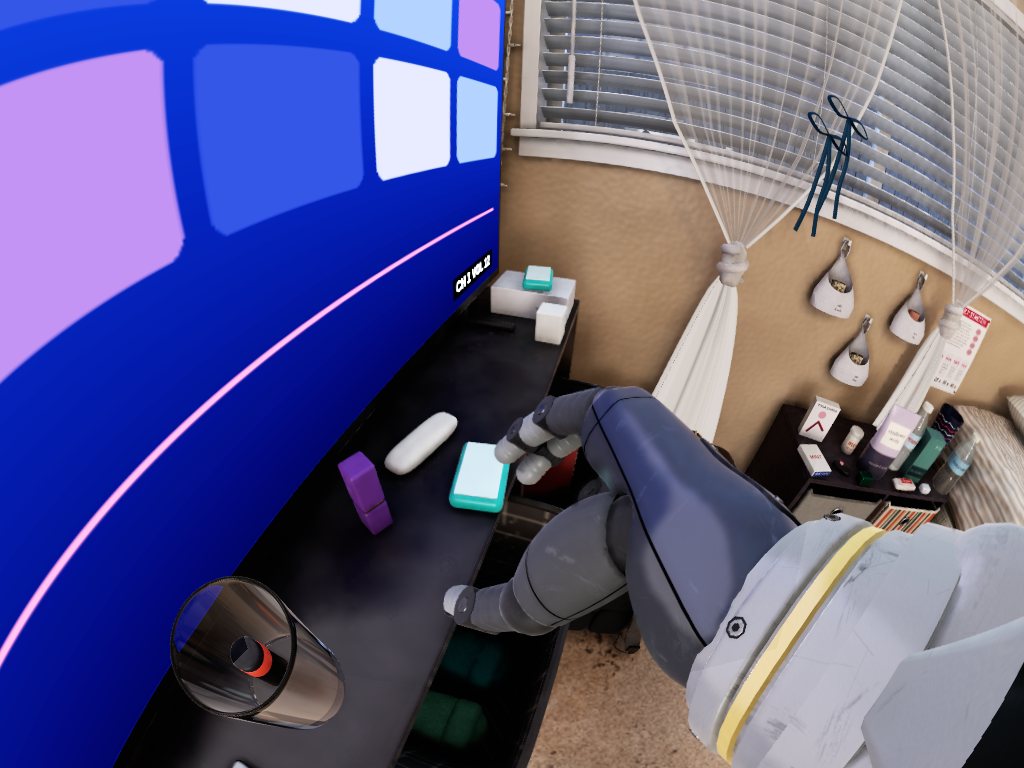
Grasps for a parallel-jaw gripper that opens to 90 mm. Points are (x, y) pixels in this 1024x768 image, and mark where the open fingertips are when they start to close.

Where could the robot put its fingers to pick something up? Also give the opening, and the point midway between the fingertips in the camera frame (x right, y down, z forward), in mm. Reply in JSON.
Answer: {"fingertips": [[258, 732], [308, 617]], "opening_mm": 90, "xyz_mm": [-142, 180, 165]}

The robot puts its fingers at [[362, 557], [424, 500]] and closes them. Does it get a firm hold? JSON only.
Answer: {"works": false, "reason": "misses"}

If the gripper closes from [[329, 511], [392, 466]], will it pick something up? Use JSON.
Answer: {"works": true}

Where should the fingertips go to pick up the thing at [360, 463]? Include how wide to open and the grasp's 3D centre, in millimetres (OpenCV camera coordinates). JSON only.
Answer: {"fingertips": [[364, 531], [373, 459]], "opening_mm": 69, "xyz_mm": [-107, 81, 272]}

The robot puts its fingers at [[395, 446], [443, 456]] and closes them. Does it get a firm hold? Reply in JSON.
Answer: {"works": true}

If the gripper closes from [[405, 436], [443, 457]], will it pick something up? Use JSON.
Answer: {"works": true}

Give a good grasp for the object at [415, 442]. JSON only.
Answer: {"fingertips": [[398, 434], [449, 463]]}

